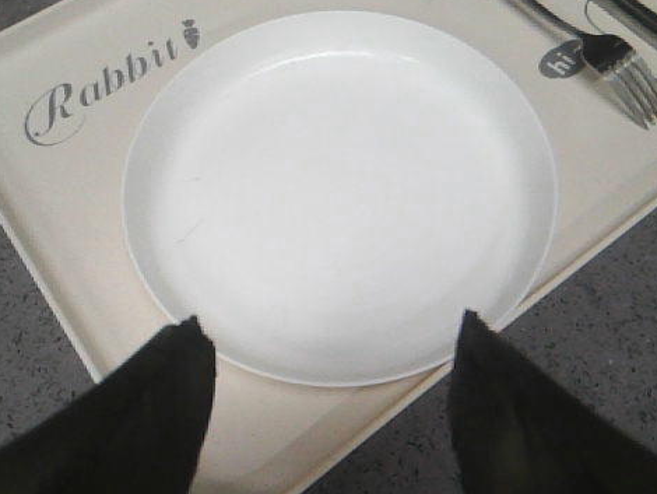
What's the 3D distance the spot at pixel (x=51, y=483) to the spot at pixel (x=510, y=361)? No need to be exact. Reply in plain English.
Answer: Somewhere around 6 cm.
Please estimate how far the spot at pixel (x=373, y=445) lies from the spot at pixel (x=598, y=161). No need to be exact. Reply in plain English.
Answer: 16 cm
Determine whether the spot at pixel (x=400, y=109) is positioned farther from the camera than the spot at pixel (x=373, y=445).
Answer: Yes
How far is the spot at pixel (x=510, y=361) from where the picture was taken? No need to be exact. Reply in plain English.
Answer: Estimated at 10 cm.
